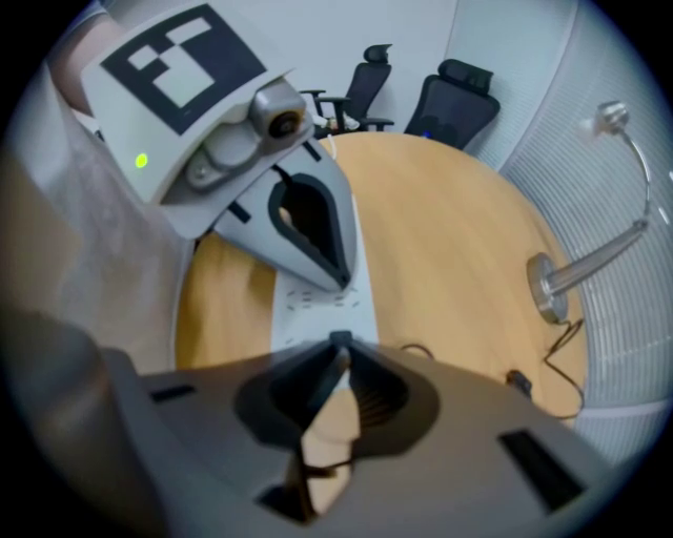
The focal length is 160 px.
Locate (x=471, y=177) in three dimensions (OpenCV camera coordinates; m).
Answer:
(0.370, -0.246, 0.334)

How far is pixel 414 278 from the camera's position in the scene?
185 mm

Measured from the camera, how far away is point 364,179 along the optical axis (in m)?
0.271

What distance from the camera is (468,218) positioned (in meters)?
0.249

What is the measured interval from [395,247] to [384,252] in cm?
2.0

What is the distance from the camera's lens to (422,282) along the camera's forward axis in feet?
0.602

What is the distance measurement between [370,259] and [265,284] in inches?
5.19

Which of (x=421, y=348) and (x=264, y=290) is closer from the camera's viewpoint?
(x=421, y=348)

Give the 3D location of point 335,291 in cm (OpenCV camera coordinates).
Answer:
(-0.4, 2.3, 13.2)

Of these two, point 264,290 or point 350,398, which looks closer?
point 350,398

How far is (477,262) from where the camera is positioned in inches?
8.04

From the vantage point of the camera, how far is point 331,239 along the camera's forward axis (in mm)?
124

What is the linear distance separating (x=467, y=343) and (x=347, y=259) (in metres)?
0.183

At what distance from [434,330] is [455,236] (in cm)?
15.9

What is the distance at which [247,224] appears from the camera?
9.6 centimetres

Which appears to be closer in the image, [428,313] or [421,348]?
[421,348]

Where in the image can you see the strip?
(305,315)

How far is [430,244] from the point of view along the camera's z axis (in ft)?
0.694
